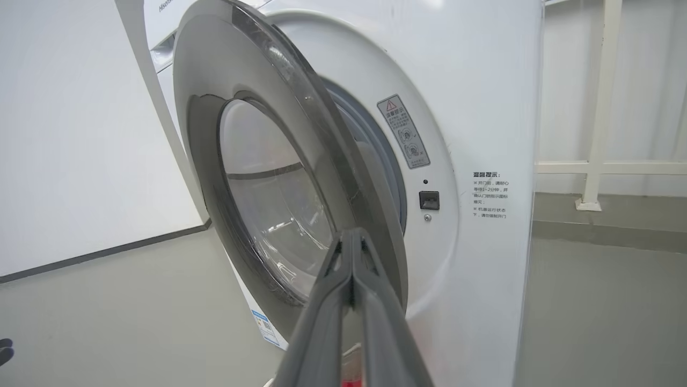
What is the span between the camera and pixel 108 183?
1.367 m

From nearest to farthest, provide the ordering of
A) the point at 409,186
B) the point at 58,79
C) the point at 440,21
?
the point at 440,21 < the point at 409,186 < the point at 58,79

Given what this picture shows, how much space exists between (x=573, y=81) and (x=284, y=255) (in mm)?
1046

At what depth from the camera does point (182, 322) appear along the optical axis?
2.896 ft

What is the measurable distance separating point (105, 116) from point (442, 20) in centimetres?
167.6

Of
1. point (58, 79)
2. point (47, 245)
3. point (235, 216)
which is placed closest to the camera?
point (235, 216)

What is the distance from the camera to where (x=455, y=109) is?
0.787 feet

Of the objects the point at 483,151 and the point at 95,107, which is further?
the point at 95,107

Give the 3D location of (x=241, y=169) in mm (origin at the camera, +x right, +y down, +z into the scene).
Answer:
(-172, -37, 452)

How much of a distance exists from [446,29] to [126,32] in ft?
5.404

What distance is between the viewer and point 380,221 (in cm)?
16.8

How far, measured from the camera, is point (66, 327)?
38.35 inches

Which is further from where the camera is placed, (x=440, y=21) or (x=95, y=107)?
(x=95, y=107)

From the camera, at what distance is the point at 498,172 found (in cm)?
23.8

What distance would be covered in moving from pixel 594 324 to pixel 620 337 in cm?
5.0

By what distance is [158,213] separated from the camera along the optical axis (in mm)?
1489

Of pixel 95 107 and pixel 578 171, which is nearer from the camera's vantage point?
pixel 578 171

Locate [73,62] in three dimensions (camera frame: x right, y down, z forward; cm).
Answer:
(-124.4, -59.8, 116.4)

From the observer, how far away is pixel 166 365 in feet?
2.381

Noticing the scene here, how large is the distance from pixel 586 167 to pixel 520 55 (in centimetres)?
92.4

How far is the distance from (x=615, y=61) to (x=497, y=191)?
95.0cm

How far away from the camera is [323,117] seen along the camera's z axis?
156 mm

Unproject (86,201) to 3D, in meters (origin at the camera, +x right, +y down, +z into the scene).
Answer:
(-1.342, 0.052, 1.346)
